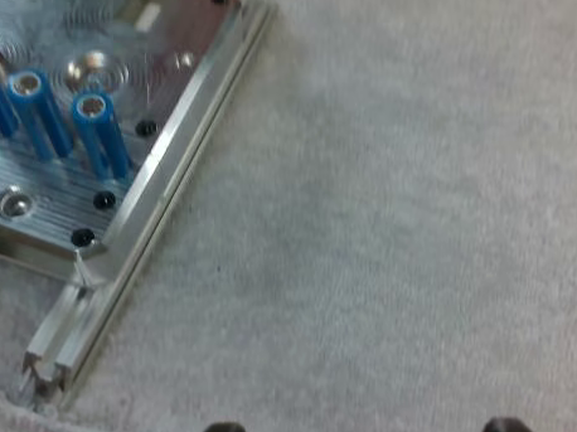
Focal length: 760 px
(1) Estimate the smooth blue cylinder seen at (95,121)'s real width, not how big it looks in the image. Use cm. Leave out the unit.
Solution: 2
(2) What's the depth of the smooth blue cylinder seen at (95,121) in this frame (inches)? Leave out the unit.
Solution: 13
